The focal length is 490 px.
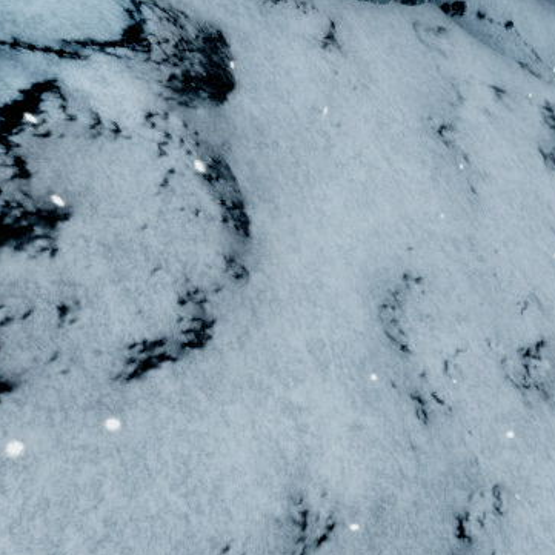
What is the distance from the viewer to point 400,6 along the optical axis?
675 cm

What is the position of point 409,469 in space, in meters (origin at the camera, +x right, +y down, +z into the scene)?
(1.00, 1.42, 3.62)

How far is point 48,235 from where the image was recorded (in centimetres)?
309

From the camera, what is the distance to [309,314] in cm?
384

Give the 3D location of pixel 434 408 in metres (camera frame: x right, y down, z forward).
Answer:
(1.28, 1.06, 3.89)

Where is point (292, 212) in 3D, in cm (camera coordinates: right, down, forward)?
(15, -55, 420)

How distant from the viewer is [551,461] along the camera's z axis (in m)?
4.09

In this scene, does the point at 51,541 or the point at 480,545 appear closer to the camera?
the point at 51,541

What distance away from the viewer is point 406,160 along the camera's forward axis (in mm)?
5257

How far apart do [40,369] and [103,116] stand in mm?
1753

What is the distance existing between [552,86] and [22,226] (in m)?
8.38

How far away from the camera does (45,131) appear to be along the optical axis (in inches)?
132

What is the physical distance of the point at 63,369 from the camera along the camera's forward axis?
2902 mm

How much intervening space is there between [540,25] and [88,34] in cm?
813

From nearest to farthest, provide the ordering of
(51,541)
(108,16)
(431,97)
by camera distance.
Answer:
(51,541), (108,16), (431,97)

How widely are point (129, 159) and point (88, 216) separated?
549 mm

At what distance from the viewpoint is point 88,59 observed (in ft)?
12.3

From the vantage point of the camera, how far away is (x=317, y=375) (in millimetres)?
3640

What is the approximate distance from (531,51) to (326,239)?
21.4 feet

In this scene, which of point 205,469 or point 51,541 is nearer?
point 51,541

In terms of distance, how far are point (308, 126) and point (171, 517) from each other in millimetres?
3458

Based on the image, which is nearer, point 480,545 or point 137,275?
point 137,275

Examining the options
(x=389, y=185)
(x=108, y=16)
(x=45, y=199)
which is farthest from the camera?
(x=389, y=185)
